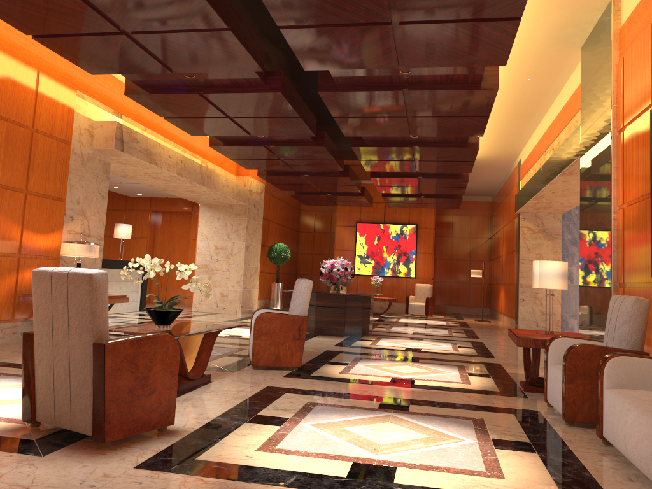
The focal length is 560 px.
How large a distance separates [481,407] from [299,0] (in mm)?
3682

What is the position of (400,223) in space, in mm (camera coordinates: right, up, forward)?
(2418, -61, 18231)

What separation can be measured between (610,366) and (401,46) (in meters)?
3.50

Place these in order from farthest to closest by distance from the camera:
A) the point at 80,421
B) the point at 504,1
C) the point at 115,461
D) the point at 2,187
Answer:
the point at 2,187
the point at 504,1
the point at 80,421
the point at 115,461

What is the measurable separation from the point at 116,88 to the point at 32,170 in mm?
2392

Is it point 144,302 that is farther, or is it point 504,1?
point 144,302

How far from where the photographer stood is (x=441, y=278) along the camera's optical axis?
65.6 ft

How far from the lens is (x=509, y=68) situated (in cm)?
827

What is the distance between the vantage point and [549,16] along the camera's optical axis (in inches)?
262

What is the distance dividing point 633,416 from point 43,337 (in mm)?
3329

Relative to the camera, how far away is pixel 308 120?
28.5ft

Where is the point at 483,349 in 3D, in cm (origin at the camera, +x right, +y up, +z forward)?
(248, -200, 888)

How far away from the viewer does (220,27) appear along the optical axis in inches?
209

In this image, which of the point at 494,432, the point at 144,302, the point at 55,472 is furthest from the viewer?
the point at 144,302

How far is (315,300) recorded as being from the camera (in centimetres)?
1002

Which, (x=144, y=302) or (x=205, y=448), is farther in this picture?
(x=144, y=302)

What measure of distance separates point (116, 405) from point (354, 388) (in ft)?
8.28

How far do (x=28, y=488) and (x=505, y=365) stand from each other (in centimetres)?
590

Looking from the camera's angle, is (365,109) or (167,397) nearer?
(167,397)

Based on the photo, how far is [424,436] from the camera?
3.63 metres

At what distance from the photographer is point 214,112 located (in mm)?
8139

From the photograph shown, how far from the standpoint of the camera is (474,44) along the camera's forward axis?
540 cm

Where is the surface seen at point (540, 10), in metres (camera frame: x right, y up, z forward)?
(2.47, 2.44, 6.51)
